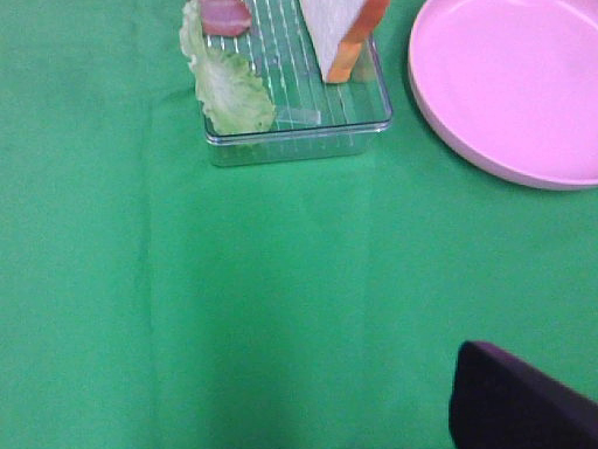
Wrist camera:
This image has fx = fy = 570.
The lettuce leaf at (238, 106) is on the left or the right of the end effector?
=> Easy: right.
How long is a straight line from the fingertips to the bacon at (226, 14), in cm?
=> 42.5 cm.
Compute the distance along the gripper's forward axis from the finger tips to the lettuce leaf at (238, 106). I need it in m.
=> 0.346 m.
